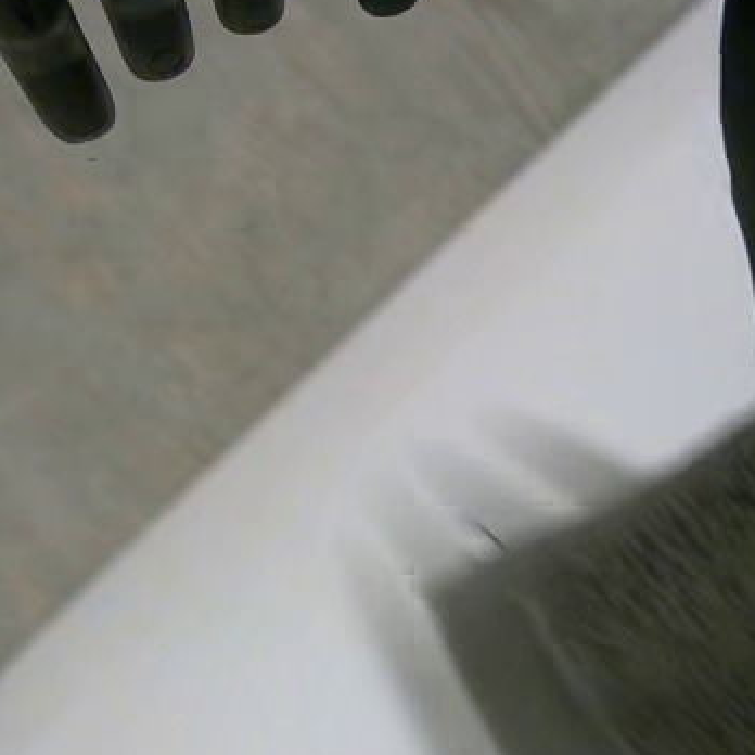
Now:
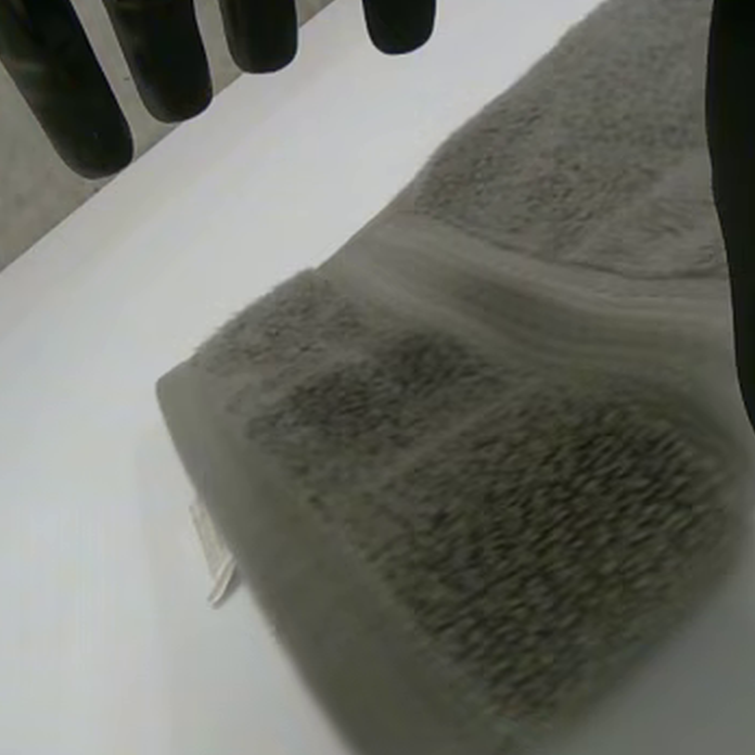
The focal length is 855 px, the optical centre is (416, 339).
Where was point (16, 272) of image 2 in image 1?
[246, 451]
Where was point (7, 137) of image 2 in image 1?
[233, 303]
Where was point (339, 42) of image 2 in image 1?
[593, 165]
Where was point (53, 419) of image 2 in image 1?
[338, 674]
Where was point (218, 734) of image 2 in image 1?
out of view
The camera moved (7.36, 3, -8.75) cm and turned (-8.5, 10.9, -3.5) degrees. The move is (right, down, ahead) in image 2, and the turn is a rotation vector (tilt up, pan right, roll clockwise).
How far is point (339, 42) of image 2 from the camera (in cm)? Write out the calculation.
In image 1: (593, 165)
Lens distortion: small
Corrected for the turn = (593, 165) rotated by (8.5, -10.9, 3.5) degrees = (446, 40)
Parallax in x = 446 - 339 = 107 px
Pixels from centre = 446 - 416 = 30 px
Depth = (focal length * move right - pixels from centre * move ahead) / parallax = (855 * 7.36 - 30 * (-8.75)) / 107 = (6292.8 - (-262.5)) / 107 = 6555.3 / 107 = 61.3 cm
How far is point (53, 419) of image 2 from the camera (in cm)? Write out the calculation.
In image 1: (338, 674)
Lens distortion: small
Corrected for the turn = (338, 674) rotated by (8.5, -10.9, 3.5) degrees = (160, 534)
Parallax in y = 534 - 419 = 115 px
Pixels from centre = 534 - 339 = 195 px
Depth = (focal length * move down - pixels from centre * move ahead) / parallax = (855 * 3 - 195 * (-8.75)) / 115 = (2565 - (-1706.25)) / 115 = 4271.25 / 115 = 37.1 cm
